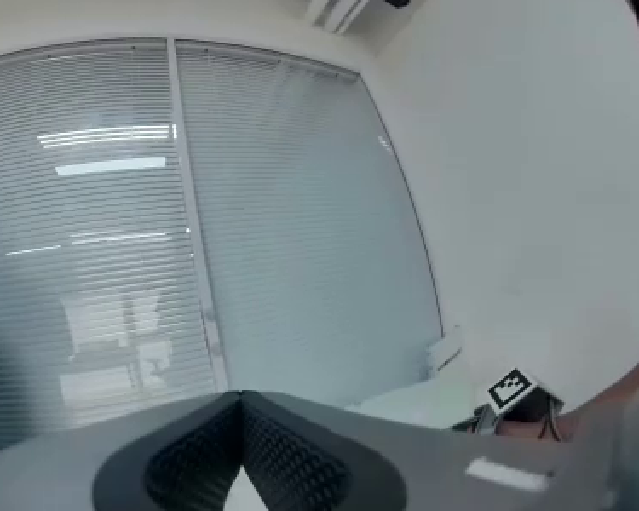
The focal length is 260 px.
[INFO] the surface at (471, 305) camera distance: 1.263 metres
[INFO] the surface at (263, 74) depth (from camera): 1.034 metres
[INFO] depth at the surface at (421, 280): 1.258 metres
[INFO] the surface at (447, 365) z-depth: 1.175 metres
